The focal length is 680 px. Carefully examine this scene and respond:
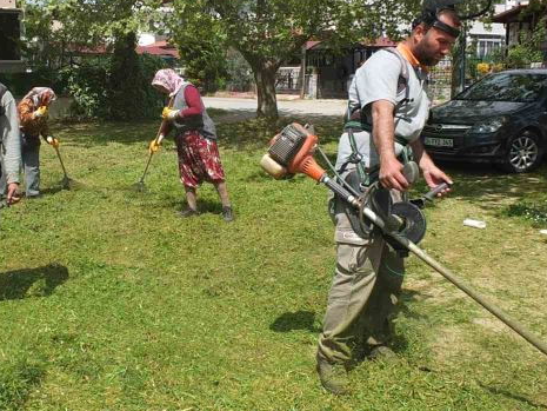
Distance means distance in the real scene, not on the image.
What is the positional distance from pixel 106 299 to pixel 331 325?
6.56 ft

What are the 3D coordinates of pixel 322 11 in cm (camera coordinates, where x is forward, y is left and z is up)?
(1315, -95, 377)

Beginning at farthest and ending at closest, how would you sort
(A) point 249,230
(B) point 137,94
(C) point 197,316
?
(B) point 137,94 > (A) point 249,230 > (C) point 197,316

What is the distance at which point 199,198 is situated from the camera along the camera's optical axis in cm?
850

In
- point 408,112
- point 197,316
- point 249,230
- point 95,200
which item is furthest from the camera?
point 95,200

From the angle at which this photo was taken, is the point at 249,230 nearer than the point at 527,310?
No

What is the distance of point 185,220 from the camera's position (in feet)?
24.3

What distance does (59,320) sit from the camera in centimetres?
452

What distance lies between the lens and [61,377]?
12.1ft

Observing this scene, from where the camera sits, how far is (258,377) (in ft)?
12.6

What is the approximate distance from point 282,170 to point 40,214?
15.9ft

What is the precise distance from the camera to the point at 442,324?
4731 millimetres

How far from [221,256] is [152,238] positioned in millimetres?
942

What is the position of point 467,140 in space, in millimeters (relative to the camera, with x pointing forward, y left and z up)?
(10542, -2896, 984)

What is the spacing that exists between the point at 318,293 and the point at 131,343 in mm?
1602

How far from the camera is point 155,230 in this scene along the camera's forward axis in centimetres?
706

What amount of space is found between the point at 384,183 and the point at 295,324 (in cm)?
167

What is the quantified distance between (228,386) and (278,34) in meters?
9.77

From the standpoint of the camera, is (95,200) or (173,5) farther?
(173,5)

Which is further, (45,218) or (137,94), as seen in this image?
(137,94)

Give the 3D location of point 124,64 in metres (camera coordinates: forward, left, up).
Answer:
(19.91, 4.49, 4.25)

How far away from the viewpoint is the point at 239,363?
4025 millimetres

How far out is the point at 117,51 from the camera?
1984 centimetres
